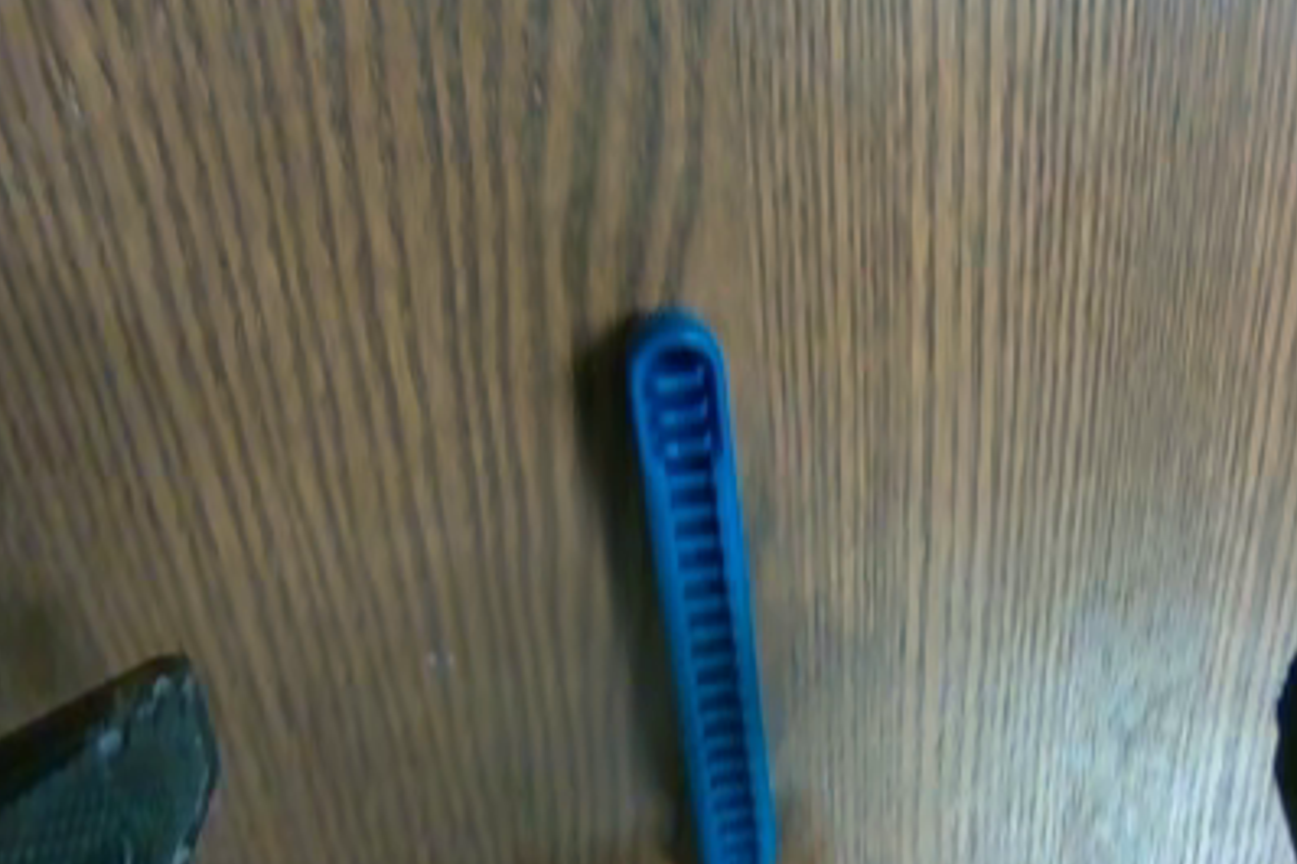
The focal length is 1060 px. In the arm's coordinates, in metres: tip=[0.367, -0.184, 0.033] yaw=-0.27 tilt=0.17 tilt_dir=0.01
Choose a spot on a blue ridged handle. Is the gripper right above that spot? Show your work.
Blue ridged handle: pixel (676, 353)
Going straight down, the gripper lands at: (674, 520)
Error right in the image ~ 0.000 m
Error up in the image ~ 0.021 m
Image right, in the arm's axes = (cos(yaw), sin(yaw)) = (cos(-0.27), sin(-0.27)) = (0.964, -0.267)
Image up, in the arm's axes = (-sin(yaw), cos(yaw)) = (0.267, 0.964)
Move = error right * image right + error up * image up = 0.000 * (0.964, -0.267) + 0.021 * (0.267, 0.964) = (0.006, 0.020) m
Goal = tip + move = (0.367, -0.184) + (0.006, 0.020) = (0.373, -0.164) m
Distance to move = sqrt(0.006**2 + 0.020**2) = 0.021 m
Lined up (within 0.02 m)? 0.021 >= 0.02, so no
